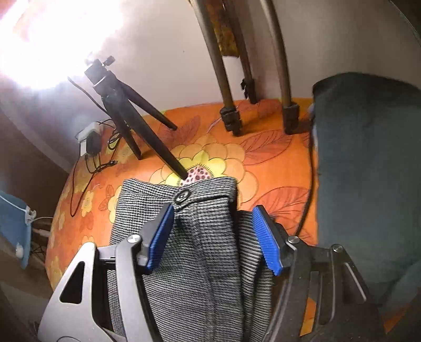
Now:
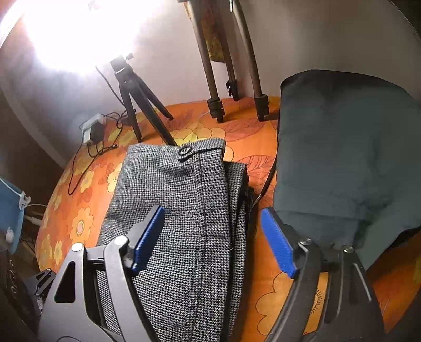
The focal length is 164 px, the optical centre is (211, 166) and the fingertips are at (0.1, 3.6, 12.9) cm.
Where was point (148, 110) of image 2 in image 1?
[141, 128]
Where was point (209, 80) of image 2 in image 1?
[221, 82]
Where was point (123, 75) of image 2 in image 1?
[104, 87]
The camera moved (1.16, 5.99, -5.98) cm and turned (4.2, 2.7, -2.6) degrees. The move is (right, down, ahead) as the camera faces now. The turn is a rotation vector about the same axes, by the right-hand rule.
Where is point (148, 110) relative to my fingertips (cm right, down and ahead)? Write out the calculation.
In image 1: (141, 128)
Lens distortion: too large to triangulate
Depth ≈ 25.5 cm
Right of the camera ≈ -10.7 cm
Down from the camera ≈ -9.6 cm
Offset = (right, down, depth) - fingertips = (-10.7, -9.6, 25.5) - (0.1, 3.6, 12.9) = (-10.8, -13.2, 12.6) cm
Between the fingers? no
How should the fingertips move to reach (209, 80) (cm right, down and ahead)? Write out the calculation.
In image 1: (221, 82)
Lens distortion: too large to triangulate
Depth ≈ 25.2 cm
Right of the camera ≈ -0.2 cm
Down from the camera ≈ -14.8 cm
Offset = (right, down, depth) - fingertips = (-0.2, -14.8, 25.2) - (0.1, 3.6, 12.9) = (-0.3, -18.4, 12.3) cm
Between the fingers? no
